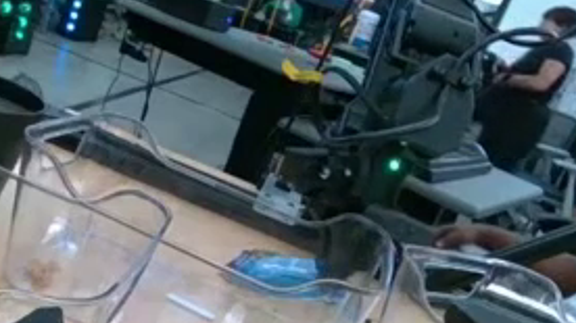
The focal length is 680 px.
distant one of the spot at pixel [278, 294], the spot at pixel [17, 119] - the spot at pixel [17, 119]
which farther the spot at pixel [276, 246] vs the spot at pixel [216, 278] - the spot at pixel [276, 246]
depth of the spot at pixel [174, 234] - 0.676 metres
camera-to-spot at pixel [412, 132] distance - 0.594 metres
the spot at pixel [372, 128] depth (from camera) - 0.621 metres
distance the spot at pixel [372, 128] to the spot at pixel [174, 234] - 0.222 metres
